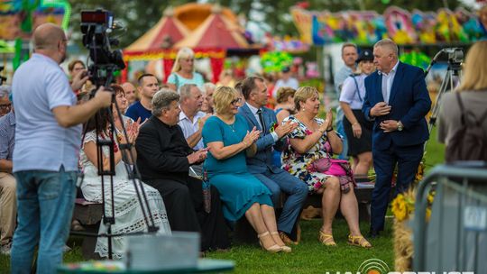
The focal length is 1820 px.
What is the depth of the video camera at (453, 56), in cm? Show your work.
Endpoints: (444, 52), (463, 52)
True size ≈ 18.9 cm
Size in the image = 463 − 444 = 19 px
Depth = focal length × true size ÷ size in the image = 1820 × 18.9 ÷ 19 = 1810.4 cm
